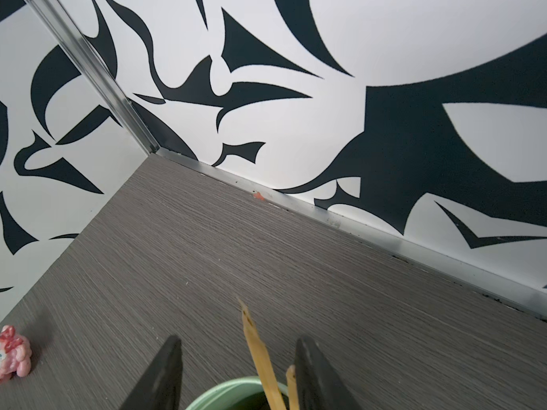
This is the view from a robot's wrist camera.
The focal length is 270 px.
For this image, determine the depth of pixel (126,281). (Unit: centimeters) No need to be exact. about 39 centimeters
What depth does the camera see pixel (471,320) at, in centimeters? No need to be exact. about 29 centimeters
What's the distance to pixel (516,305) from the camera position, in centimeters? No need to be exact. about 29 centimeters
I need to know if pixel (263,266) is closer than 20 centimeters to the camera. no
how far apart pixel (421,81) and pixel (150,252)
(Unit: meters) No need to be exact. about 0.40 meters
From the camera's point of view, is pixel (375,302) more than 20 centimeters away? yes
